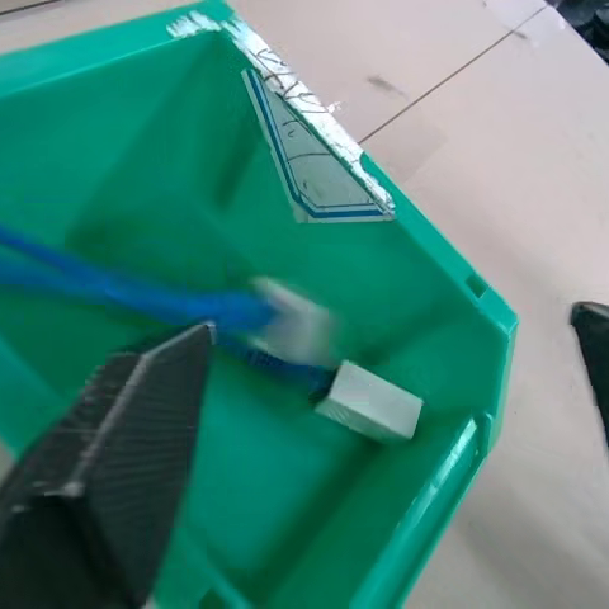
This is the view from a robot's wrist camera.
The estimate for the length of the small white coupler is 37 millimetres.
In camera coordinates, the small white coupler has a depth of 195 millimetres.
